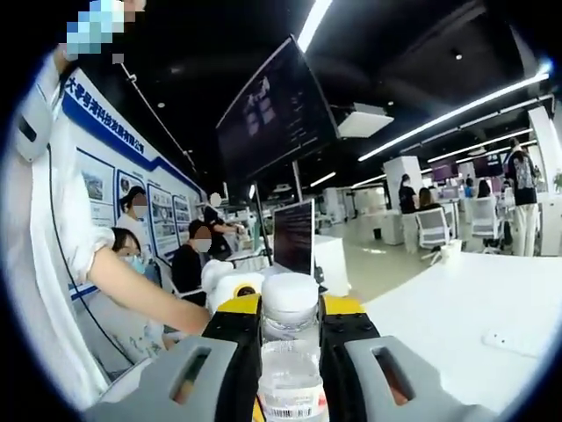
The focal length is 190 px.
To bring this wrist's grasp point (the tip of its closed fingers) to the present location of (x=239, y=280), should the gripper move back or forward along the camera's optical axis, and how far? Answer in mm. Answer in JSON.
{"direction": "forward", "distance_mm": 63}

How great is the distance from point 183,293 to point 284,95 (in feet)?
5.43

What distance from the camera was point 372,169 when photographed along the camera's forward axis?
524.6 centimetres

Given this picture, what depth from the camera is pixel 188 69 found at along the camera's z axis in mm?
1421

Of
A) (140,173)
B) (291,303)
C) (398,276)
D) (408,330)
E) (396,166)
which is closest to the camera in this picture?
(291,303)

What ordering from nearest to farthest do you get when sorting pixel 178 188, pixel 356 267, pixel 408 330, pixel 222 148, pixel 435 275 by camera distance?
pixel 408 330, pixel 435 275, pixel 222 148, pixel 356 267, pixel 178 188

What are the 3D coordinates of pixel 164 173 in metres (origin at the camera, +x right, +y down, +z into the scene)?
(-2.280, -0.741, 2.757)

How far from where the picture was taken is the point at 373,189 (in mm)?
5203

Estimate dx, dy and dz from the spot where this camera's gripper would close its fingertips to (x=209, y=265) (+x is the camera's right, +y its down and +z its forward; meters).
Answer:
(-0.113, 0.010, 0.086)

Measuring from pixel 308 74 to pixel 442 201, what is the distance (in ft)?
11.30

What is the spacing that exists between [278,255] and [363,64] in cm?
254.5

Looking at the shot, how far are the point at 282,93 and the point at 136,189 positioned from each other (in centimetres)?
145.1

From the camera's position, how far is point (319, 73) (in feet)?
6.27

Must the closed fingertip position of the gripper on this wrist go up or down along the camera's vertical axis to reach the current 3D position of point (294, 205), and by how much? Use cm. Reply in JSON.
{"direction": "up", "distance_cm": 8.5}

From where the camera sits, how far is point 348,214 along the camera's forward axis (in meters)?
5.30

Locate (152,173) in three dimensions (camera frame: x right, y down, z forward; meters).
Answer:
(-2.138, -0.632, 2.249)

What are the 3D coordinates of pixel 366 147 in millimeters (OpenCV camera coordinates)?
(2098, -1831, 4521)

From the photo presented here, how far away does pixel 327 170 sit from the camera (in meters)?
5.21

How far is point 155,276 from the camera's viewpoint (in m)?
1.29

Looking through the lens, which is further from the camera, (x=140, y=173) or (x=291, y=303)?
(x=140, y=173)

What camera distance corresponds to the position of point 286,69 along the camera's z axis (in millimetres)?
401

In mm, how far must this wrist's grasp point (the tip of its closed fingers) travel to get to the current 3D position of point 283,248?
565

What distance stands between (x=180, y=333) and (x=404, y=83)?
380.9 cm

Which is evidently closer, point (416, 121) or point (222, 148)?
point (222, 148)

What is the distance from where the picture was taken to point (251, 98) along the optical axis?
1.780 feet

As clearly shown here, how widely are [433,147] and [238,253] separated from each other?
5.96m

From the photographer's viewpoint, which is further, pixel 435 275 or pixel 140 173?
pixel 140 173
